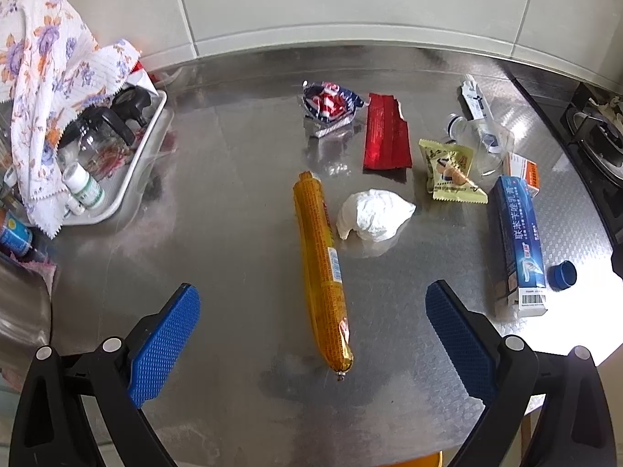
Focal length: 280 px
Question: In a y-up frame laid over the photo, is the y component of the offset vector from the yellow snack packet located at (x=451, y=172) toward the long yellow sausage negative or positive?
A) positive
B) negative
Answer: B)

Question: If detections are sorted by top-left-origin y in ascending order, which comes first, the crumpled white tissue or the red wrapper?
A) the crumpled white tissue
B) the red wrapper
Answer: B)

